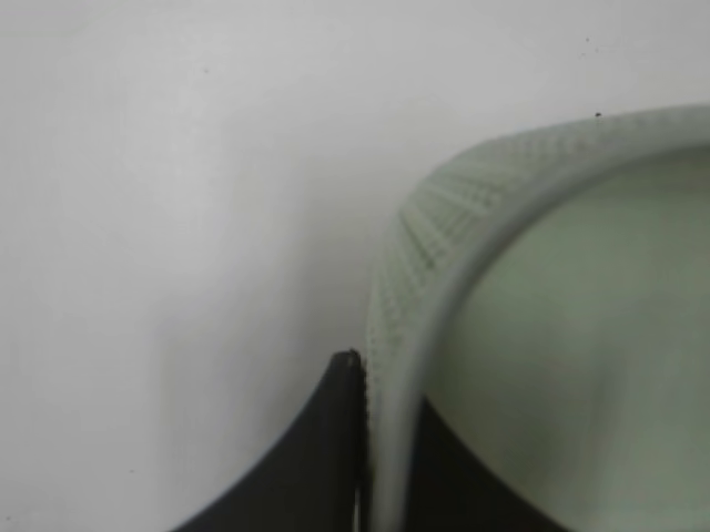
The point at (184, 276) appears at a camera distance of 20 cm.
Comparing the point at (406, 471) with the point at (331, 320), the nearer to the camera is the point at (406, 471).
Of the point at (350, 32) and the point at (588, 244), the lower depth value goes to the point at (588, 244).
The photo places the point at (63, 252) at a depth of 19 cm.
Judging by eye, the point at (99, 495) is 20 cm from the camera.
